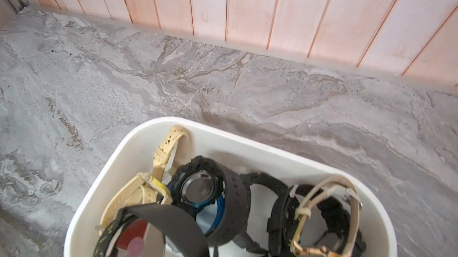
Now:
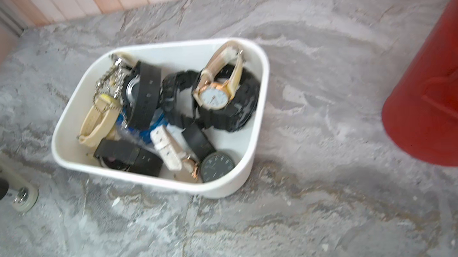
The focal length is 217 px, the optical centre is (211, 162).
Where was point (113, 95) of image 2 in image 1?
[164, 181]
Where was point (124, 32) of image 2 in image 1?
[163, 64]
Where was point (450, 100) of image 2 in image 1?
out of view
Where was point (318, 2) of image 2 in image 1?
[400, 120]
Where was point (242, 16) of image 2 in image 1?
[312, 103]
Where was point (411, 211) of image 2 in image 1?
out of view
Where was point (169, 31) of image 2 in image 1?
[222, 86]
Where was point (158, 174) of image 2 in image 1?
out of view
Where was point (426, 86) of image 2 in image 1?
out of view
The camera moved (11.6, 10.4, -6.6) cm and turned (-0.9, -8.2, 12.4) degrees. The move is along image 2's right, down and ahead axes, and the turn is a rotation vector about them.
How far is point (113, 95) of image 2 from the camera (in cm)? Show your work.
Match in image 1: (164, 181)
Lens distortion: small
Without the rotation = (164, 181) rotated by (0.9, 8.2, -12.4) degrees = (200, 183)
Parallax in y = 183 - 95 = 88 px
Pixels from centre = 183 - 162 = 21 px
Depth = (focal length × move down - pixels from centre × move ahead) / parallax = (217 × 10.4 - 21 × (-6.6)) / 88 = (2256.8 - (-138.6)) / 88 = 2395.4 / 88 = 27.2 cm
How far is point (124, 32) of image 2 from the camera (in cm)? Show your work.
Match in image 1: (163, 64)
Lens distortion: small, but non-square pixels can throw off triangulation
Depth ≈ 45.0 cm
